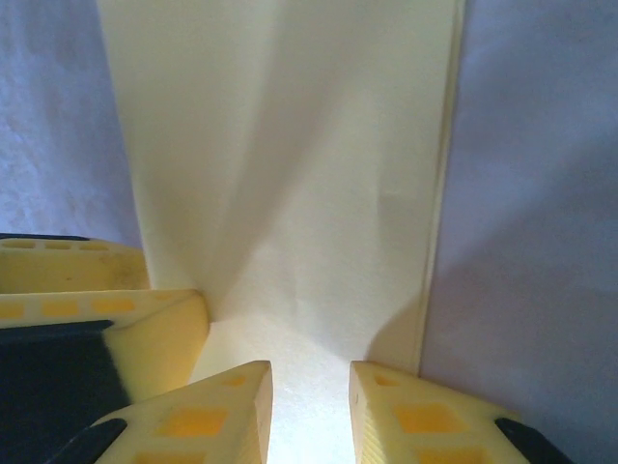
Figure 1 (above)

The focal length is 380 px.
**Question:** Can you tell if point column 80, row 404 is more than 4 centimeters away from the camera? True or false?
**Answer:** True

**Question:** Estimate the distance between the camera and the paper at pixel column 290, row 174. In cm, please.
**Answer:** 9.0 centimeters

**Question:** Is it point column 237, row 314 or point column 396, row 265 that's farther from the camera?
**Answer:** Point column 237, row 314

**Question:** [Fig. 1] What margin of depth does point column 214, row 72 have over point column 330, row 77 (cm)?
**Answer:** 2.3 centimeters

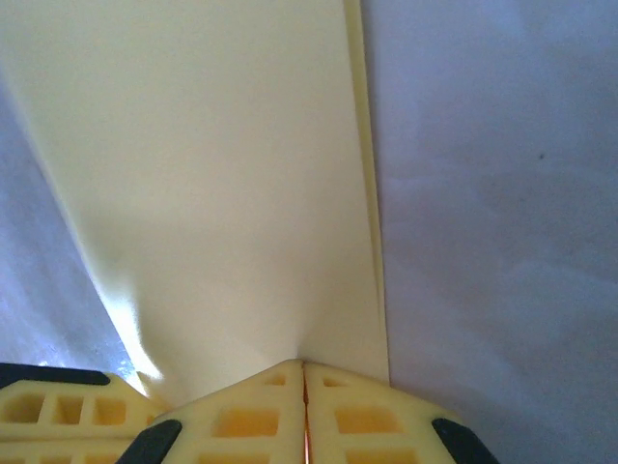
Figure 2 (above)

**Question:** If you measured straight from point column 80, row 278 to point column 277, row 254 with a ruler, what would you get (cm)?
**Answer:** 9.7 centimeters

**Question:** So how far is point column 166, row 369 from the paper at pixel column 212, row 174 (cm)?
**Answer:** 7.8 centimeters

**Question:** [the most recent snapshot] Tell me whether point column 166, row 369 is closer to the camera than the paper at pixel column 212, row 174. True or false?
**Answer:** False

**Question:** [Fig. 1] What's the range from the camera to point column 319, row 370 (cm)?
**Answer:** 10.5 centimeters

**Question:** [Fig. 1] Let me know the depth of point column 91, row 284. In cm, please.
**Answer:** 13.9 centimeters

